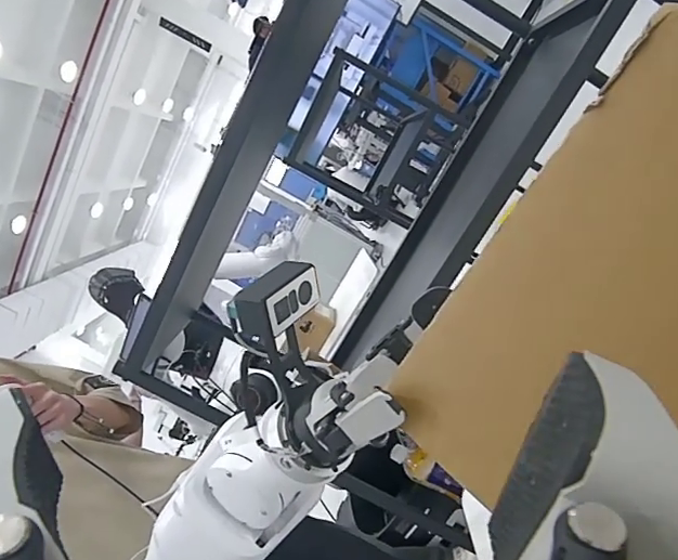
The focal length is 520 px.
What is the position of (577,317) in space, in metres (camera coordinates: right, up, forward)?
(0.104, -0.019, 0.241)

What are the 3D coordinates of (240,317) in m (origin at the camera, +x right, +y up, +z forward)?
(-0.075, -0.032, 0.372)

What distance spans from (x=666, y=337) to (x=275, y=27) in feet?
1.91

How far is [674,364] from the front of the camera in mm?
217

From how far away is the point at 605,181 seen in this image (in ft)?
0.77

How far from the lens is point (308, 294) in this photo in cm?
40.5

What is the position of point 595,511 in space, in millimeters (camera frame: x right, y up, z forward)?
(36, -33, 73)

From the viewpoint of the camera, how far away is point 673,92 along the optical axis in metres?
0.22

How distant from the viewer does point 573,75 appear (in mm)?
672

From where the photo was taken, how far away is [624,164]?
231mm

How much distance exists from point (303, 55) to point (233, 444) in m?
0.57

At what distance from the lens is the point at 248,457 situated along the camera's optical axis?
43.7cm

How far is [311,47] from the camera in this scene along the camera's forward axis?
0.82 m

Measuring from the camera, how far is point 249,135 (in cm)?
71.8

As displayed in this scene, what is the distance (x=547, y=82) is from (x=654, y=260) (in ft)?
1.91
